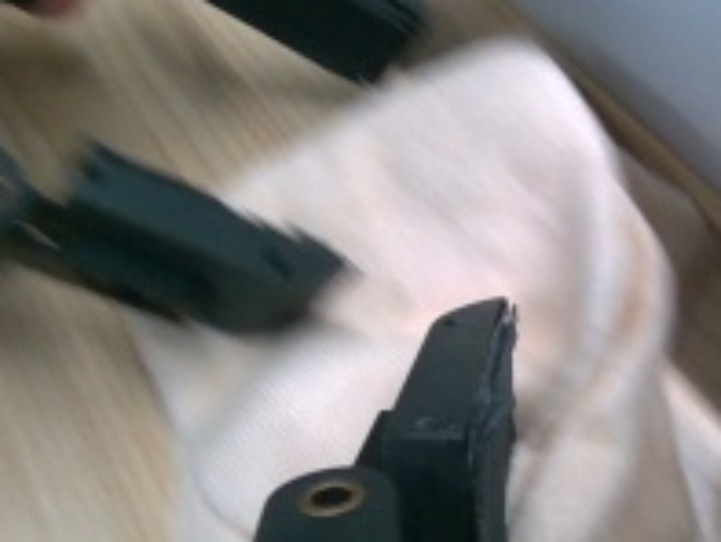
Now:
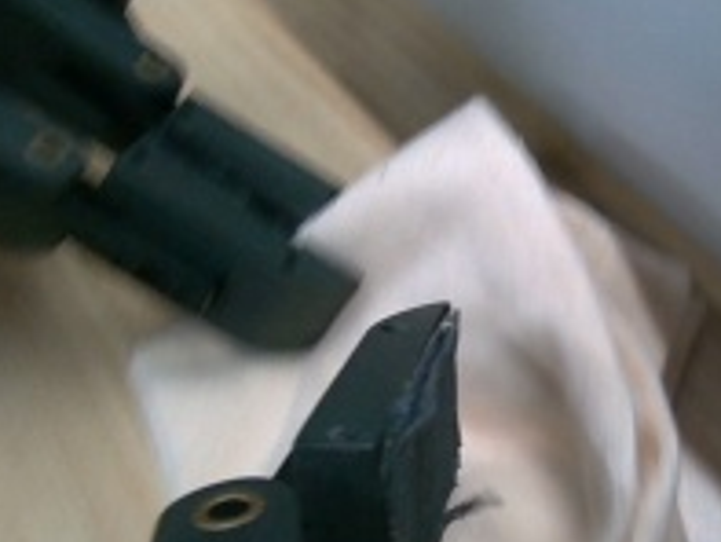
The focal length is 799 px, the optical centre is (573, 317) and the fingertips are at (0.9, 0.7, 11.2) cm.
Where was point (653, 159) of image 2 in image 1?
[664, 92]
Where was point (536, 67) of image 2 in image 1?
[554, 5]
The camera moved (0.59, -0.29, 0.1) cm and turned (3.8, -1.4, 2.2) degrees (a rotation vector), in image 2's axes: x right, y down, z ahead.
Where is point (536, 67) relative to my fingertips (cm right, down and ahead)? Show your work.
In image 1: (554, 5)
Lens distortion: small
Without the rotation = (554, 5) rotated by (-3.8, 1.4, -2.2) degrees = (563, 65)
Shift in x = 563 - 536 = 27 px
Pixels from centre = 563 - 573 = -10 px
Depth = (focal length * move right - pixels from centre * move ahead) / shift = (799 * 0.59 - (-10) * 0.1) / 27 = (471.41 - (-1)) / 27 = 472.41 / 27 = 17.5 cm
Right of the camera = (x - centre x) * depth / focal length = (536 - 573) * 17.5 / 799 = -0.8 cm
Down from the camera = (y - centre y) * depth / focal length = (67 - 317) * 17.5 / 799 = -5.5 cm
Offset = (right, down, depth) - fingertips = (-0.8, -5.5, 17.5) - (0.9, 0.7, 11.2) = (-1.7, -6.2, 6.3) cm
If I closed now, would that point be between the fingertips? no
